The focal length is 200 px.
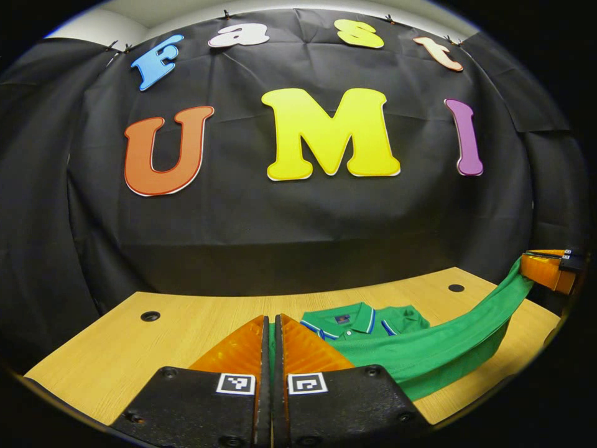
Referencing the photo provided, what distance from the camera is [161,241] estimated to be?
421mm

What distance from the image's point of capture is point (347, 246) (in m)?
0.470

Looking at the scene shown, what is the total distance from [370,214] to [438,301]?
0.314 metres

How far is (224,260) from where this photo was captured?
1.471 ft

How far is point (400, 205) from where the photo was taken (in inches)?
18.37

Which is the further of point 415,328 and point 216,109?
point 216,109

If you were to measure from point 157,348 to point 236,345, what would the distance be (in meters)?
0.324

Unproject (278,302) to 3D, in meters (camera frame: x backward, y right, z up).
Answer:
(-0.448, -0.046, -0.215)

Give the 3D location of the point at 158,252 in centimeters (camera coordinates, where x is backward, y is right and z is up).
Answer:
(-42.3, -36.3, -8.6)

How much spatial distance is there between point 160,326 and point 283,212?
40.7 cm

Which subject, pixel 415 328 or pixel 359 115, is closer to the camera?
pixel 415 328

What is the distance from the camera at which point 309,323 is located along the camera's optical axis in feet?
1.163

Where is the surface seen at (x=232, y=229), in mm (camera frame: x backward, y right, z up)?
(-440, -151, -14)

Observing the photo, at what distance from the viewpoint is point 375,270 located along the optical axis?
494 millimetres

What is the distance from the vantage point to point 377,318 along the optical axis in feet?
1.150

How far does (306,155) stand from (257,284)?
1.217ft

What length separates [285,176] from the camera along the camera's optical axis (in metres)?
0.431

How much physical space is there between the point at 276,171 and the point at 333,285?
34.9cm

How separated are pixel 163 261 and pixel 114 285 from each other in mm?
254

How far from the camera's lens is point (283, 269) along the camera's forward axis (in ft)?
1.532

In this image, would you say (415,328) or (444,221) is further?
(444,221)
